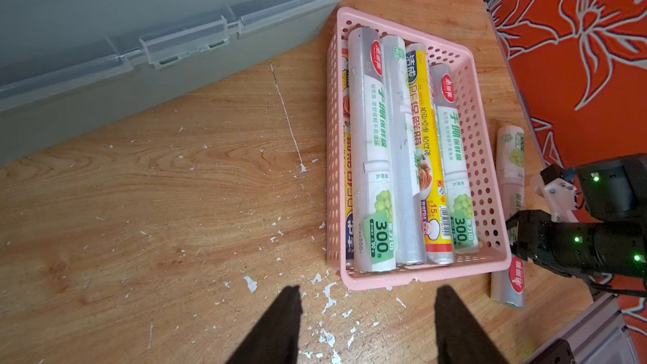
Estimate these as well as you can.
Q1. Distance of the pink basket near 492,259 from the gripper fingertips?
A1. about 346 millimetres

